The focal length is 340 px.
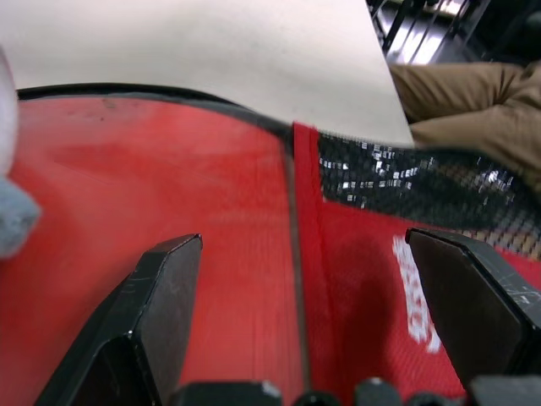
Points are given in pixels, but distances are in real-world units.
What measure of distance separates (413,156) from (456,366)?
9.9cm

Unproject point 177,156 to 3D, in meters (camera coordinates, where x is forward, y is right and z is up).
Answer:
(0.139, -0.039, 0.021)

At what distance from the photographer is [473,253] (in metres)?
0.075

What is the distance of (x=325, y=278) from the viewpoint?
0.363ft

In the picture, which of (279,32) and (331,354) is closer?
(331,354)

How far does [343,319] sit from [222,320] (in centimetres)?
3.7

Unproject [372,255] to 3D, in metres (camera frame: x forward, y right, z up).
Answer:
(0.119, 0.036, -0.017)

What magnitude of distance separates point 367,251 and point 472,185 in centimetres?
6.7

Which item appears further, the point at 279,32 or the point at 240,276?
the point at 279,32

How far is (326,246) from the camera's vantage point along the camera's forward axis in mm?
119

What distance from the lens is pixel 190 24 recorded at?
0.244m

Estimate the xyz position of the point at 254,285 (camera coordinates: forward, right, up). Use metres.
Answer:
(0.108, -0.006, -0.026)

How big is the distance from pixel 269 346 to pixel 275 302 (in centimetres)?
1.4

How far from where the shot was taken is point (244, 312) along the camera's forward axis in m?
0.102

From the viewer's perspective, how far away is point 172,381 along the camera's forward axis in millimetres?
72

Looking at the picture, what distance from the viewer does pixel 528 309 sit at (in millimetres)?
60

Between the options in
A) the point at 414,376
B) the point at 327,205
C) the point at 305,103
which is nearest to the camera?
the point at 414,376

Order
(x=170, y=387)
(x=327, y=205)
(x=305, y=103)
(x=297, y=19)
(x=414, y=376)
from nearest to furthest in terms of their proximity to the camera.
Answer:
(x=170, y=387)
(x=414, y=376)
(x=327, y=205)
(x=305, y=103)
(x=297, y=19)

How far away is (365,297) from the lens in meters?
0.108

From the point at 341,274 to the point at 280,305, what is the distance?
24 millimetres

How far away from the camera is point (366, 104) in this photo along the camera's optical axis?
228mm

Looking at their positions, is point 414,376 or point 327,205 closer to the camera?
point 414,376

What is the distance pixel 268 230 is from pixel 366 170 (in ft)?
0.179
